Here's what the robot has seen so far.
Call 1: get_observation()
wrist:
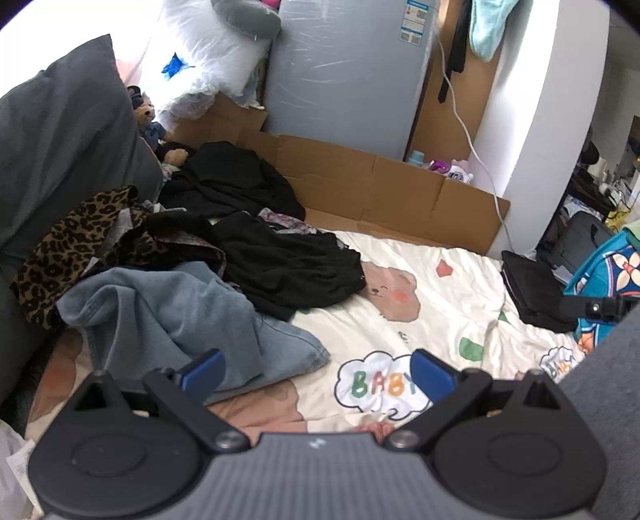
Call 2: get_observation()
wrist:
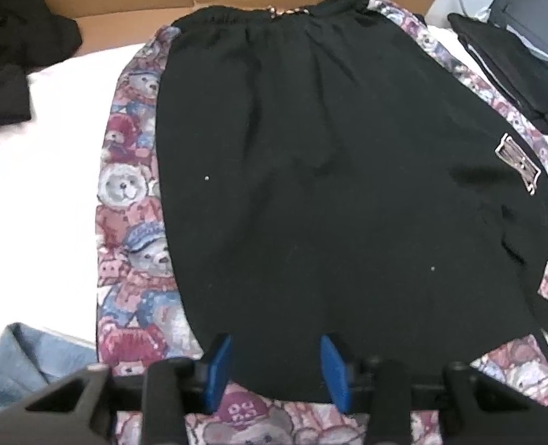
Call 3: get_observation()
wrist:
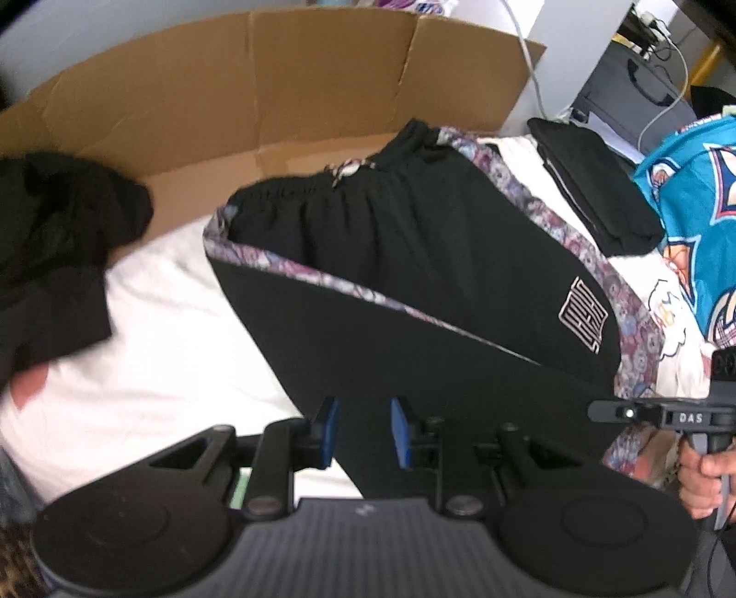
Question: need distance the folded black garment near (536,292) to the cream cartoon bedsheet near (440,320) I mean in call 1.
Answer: My estimate is 38.7 centimetres.

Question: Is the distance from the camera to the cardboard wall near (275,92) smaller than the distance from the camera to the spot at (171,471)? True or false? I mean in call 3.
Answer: False

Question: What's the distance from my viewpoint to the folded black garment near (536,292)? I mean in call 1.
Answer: 69.7 centimetres or so.

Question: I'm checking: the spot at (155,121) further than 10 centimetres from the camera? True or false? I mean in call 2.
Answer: True

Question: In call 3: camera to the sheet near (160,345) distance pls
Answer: The camera is 29.1 centimetres from the sheet near (160,345).

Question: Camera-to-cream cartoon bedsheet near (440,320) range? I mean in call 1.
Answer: Roughly 60.7 centimetres from the viewpoint.

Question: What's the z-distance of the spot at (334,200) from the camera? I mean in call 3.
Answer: About 35.9 centimetres.

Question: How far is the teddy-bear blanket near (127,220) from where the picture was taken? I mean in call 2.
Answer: The teddy-bear blanket near (127,220) sits about 24.5 centimetres away.

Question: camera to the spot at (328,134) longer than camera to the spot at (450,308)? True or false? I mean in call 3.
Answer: True

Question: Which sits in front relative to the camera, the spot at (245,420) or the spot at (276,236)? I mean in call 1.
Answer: The spot at (245,420) is the nearer one.

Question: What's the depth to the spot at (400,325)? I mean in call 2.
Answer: Maybe 24.7 centimetres.

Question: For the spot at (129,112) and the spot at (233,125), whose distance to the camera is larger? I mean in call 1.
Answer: The more distant is the spot at (233,125).

